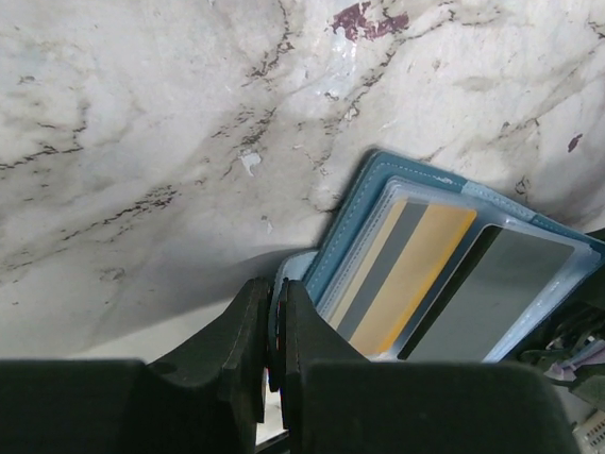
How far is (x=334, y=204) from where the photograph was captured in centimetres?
14.9

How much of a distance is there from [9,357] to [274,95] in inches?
4.30

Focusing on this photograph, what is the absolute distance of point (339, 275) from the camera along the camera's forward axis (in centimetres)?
15.9

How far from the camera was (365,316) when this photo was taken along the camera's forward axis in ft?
0.60

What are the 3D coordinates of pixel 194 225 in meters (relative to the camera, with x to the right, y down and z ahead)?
(-0.033, 0.000, 0.125)

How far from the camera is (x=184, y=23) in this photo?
9.4 cm

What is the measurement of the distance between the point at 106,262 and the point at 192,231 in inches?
1.02

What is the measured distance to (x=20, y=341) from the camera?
11.9 centimetres

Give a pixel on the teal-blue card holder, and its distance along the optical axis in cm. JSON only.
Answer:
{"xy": [452, 283], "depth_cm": 19.5}

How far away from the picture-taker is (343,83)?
0.403ft

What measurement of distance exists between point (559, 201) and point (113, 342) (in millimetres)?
235

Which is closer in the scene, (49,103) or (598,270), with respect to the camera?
(49,103)

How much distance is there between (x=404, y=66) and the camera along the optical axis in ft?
0.43

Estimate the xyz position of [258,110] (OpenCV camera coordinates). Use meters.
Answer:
(-0.012, -0.032, 0.115)

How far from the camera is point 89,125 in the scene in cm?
9.6

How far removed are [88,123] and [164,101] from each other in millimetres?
18

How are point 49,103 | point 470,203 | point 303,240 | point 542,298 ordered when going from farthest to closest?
point 542,298
point 470,203
point 303,240
point 49,103

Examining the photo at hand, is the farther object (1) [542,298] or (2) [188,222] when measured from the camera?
(1) [542,298]
